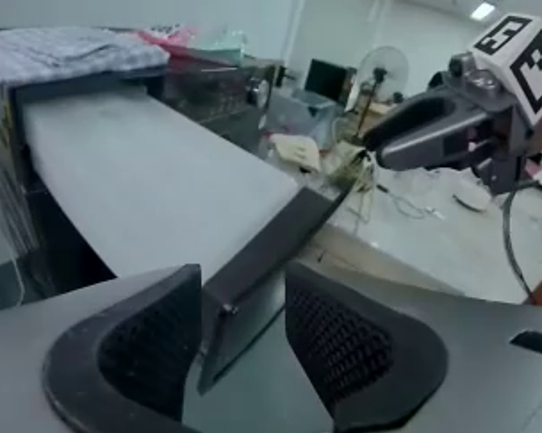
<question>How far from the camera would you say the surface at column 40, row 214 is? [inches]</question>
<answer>Close to 11.0 inches.</answer>
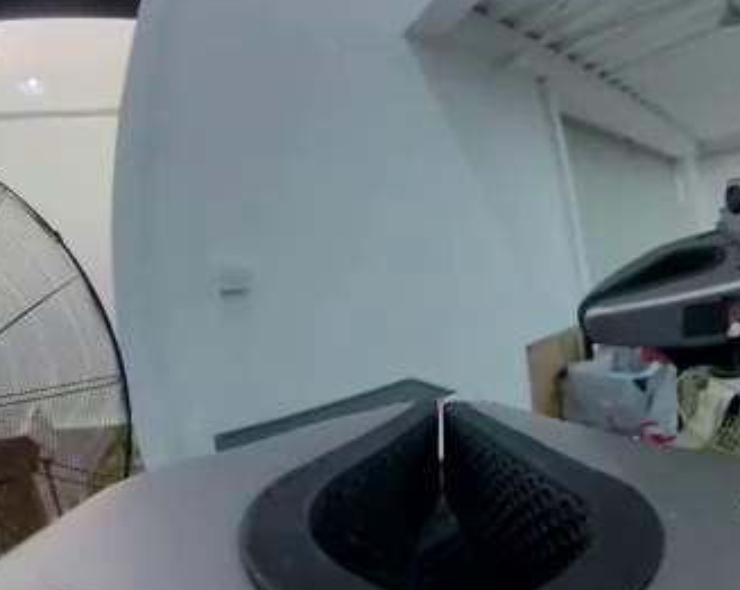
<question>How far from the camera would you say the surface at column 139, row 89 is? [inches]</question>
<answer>Close to 37.6 inches.</answer>
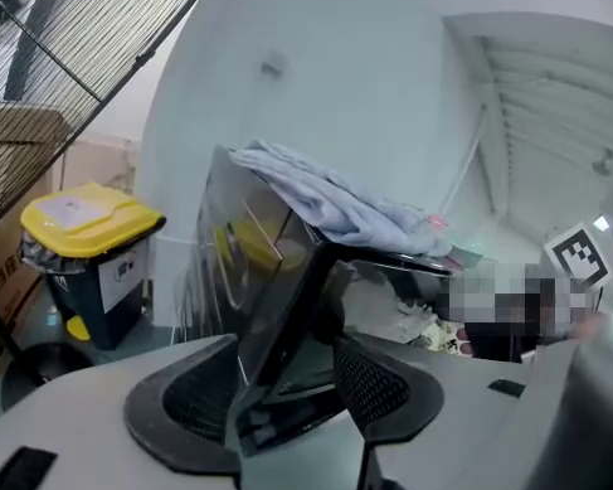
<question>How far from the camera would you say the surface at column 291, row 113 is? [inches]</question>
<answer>Close to 27.8 inches.</answer>
